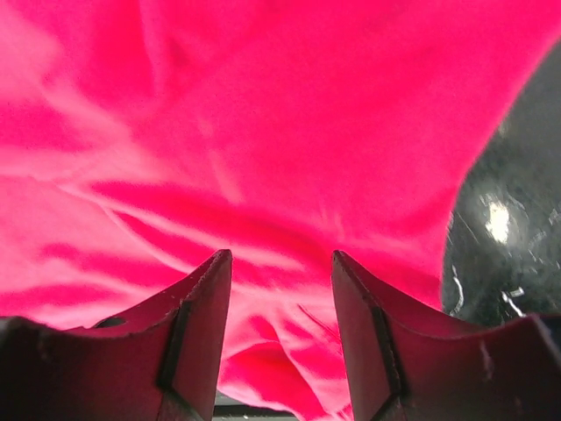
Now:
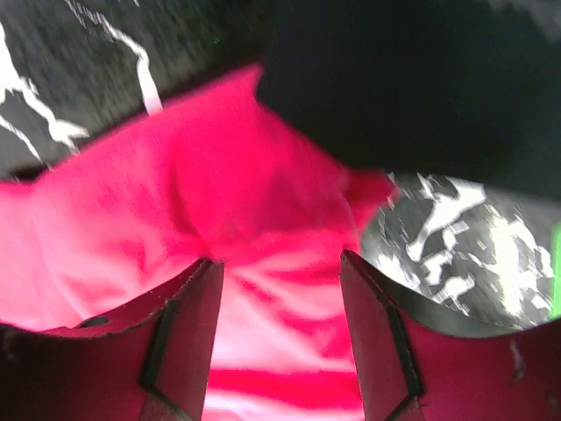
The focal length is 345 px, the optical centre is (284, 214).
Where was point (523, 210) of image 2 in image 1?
out of view
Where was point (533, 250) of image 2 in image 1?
out of view
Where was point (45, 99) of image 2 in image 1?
out of view
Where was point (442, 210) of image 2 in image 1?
out of view
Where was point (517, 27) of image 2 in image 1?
out of view
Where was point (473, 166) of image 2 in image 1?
out of view
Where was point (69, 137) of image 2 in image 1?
out of view
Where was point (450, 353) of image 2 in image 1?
on the gripper
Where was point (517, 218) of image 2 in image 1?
out of view
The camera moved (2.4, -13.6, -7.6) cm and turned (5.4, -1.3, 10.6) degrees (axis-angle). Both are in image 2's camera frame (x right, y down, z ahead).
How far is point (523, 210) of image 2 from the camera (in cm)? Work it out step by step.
Same point in image 1: out of view, so can't triangulate
Depth ≈ 14.3 cm
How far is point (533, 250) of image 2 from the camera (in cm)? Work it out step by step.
Same point in image 1: out of view, so can't triangulate
Depth ≈ 15.5 cm
